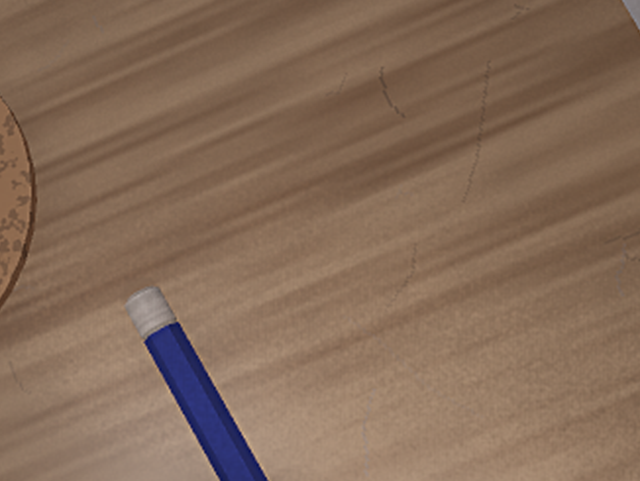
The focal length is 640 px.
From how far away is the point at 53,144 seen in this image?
162mm

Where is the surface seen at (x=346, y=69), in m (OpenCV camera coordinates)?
(0.006, -0.043, 0.174)

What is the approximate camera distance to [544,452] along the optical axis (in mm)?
154

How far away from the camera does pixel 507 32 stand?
179 mm

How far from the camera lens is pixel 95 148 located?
0.163 meters

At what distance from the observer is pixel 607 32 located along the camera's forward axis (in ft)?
0.595

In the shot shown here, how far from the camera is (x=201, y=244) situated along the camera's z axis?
6.26 inches

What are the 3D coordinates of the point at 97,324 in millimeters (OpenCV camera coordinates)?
(-55, 21, 152)

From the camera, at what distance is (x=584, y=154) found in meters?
0.173

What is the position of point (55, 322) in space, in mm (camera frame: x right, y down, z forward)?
(-66, 20, 151)

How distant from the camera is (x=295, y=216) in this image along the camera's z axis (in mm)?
163

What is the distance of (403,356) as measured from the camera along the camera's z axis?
15.7 centimetres
